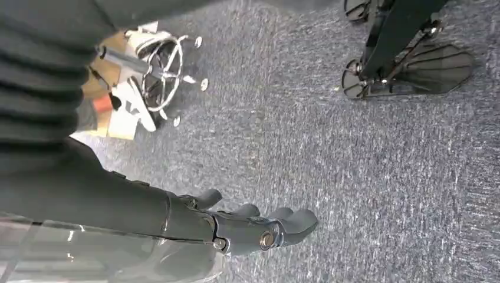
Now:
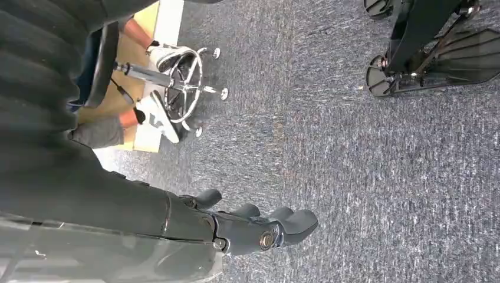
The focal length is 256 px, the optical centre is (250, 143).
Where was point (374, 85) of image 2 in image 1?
[348, 87]
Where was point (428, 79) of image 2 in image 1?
[397, 87]
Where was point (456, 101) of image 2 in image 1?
[419, 108]
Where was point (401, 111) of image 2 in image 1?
[371, 114]
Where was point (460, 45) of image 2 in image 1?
[426, 56]
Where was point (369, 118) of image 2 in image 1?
[342, 119]
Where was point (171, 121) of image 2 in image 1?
[148, 109]
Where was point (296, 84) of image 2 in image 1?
[275, 81]
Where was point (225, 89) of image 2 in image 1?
[205, 80]
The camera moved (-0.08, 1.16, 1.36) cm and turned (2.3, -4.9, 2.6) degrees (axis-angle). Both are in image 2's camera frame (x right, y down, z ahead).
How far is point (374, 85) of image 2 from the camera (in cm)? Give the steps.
Same point in image 1: (348, 87)
Lens distortion: small
Corrected for the turn = (348, 87) rotated by (-2.3, 4.9, -2.6) degrees = (371, 91)
Parallax in y = 91 - 85 = 6 px, too small to triangulate
Depth ≈ 57.3 cm
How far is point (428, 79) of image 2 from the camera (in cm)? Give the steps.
Same point in image 1: (397, 87)
Lens distortion: small
Corrected for the turn = (397, 87) rotated by (-2.3, 4.9, -2.6) degrees = (424, 88)
Parallax in y = 88 - 79 = 9 px, too small to triangulate
Depth ≈ 49.4 cm
